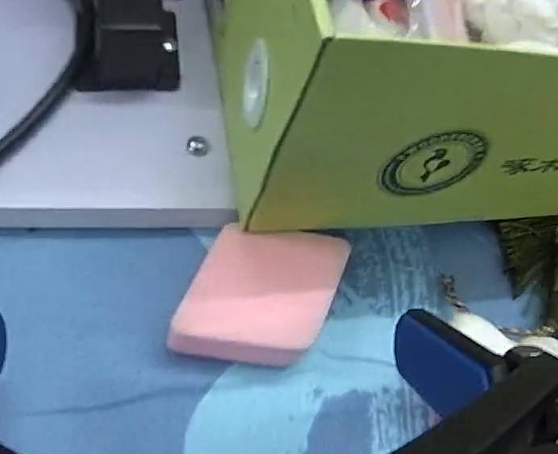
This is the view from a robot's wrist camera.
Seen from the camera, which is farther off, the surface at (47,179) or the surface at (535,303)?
surface at (535,303)
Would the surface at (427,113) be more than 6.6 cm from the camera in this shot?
Yes.
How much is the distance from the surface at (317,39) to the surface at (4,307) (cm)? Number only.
12.9
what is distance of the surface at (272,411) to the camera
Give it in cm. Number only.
18.8
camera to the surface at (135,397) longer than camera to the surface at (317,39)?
Yes.
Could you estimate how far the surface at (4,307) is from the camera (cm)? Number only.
17.7
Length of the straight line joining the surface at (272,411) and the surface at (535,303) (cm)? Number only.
12.0
